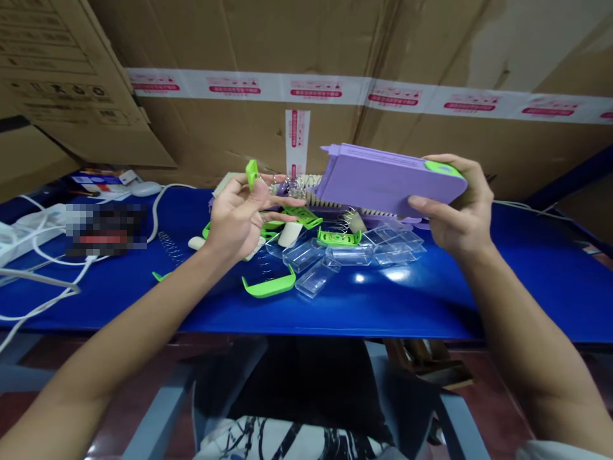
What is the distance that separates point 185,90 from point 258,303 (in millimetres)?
470

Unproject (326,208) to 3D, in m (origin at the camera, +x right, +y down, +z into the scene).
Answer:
(0.040, -0.058, 0.413)

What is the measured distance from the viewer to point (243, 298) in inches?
11.37

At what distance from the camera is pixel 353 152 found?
0.200m

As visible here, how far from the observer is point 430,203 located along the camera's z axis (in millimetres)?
210

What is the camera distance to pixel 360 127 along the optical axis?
0.378 metres

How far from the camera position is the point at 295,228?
0.344 m

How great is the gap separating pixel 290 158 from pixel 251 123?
11.1 cm

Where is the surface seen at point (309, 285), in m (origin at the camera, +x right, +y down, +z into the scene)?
(0.004, 0.117, 0.314)

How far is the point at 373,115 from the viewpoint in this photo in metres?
0.351

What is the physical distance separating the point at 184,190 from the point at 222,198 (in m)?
0.356

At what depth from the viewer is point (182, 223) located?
41.3 centimetres

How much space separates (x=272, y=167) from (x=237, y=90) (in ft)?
0.595

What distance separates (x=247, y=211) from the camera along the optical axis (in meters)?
0.215

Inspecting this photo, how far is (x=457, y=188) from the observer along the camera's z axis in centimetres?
20.2

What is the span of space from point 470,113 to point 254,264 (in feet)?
1.636

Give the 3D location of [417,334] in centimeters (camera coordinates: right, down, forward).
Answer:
(17.1, 21.3, 30.8)
